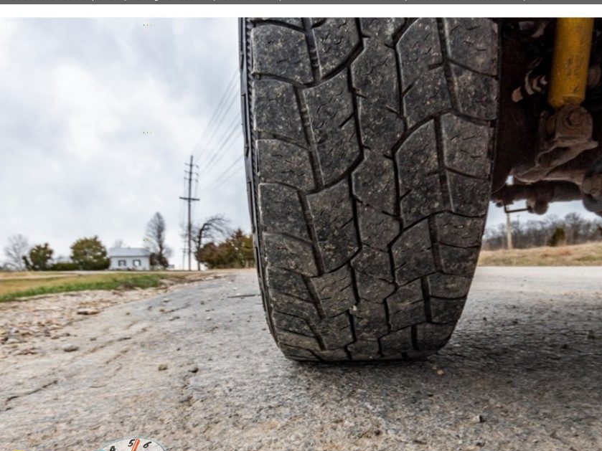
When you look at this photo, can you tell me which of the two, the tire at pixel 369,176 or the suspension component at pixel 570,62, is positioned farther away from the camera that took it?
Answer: the suspension component
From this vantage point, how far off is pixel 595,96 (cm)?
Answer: 67.7 centimeters
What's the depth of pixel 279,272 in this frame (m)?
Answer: 0.538 meters
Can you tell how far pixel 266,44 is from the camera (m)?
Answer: 0.474 meters
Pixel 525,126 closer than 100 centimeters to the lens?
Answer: yes
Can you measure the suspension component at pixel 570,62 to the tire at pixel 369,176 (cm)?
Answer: 33.1 centimeters
